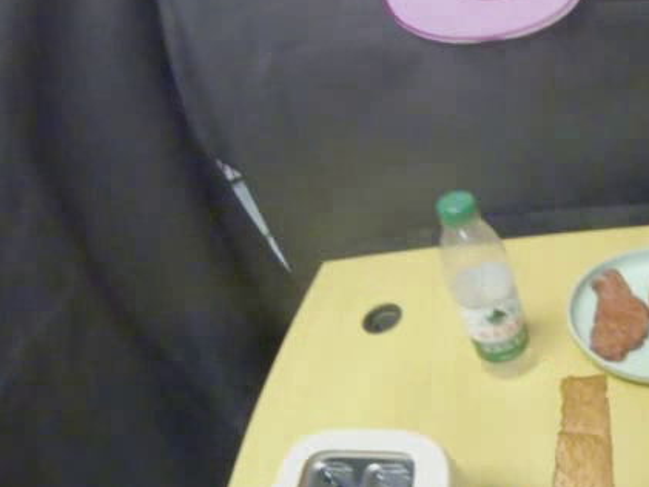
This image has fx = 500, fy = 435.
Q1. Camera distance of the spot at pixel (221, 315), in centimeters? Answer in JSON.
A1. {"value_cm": 86}

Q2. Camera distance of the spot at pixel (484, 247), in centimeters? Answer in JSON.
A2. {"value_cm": 41}

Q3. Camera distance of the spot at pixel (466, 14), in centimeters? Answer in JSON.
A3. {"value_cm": 63}

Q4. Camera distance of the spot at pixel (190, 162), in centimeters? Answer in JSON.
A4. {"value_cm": 84}

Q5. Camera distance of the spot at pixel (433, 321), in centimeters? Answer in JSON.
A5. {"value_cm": 62}

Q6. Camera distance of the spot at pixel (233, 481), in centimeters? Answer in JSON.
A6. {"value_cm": 54}

